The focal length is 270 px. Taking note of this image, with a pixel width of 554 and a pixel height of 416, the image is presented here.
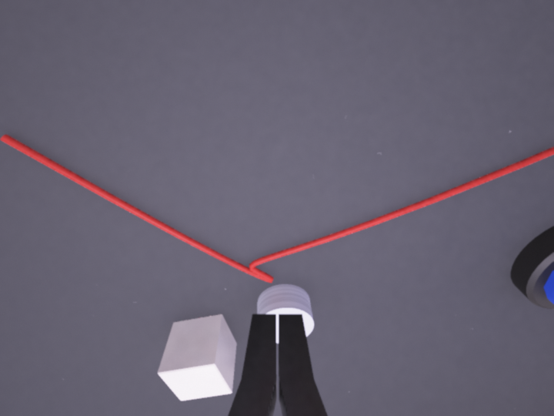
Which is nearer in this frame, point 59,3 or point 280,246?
point 59,3

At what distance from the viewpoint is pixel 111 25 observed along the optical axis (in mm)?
135

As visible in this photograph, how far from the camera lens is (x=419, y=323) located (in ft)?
0.896

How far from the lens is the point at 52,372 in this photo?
0.963ft

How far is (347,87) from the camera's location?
0.507ft

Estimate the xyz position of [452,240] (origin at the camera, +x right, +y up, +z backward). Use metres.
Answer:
(0.139, -0.026, -0.217)

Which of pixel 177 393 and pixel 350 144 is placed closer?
pixel 350 144

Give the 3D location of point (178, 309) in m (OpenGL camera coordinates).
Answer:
(-0.088, -0.091, -0.248)

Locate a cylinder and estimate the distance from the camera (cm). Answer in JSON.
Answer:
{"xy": [286, 303], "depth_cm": 21.9}

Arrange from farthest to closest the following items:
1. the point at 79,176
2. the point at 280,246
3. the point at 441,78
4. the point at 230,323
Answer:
the point at 230,323 → the point at 280,246 → the point at 79,176 → the point at 441,78

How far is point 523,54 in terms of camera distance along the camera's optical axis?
0.149 metres

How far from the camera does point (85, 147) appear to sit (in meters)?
0.167

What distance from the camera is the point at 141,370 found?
298mm

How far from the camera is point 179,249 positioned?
21.2 cm

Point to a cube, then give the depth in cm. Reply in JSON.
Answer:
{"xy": [199, 358], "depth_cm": 22.0}

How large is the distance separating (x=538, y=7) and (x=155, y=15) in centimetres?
19.0

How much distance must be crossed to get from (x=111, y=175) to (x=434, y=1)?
8.06 inches

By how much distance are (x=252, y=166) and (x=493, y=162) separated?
0.159m

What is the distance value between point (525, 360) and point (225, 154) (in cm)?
41.1
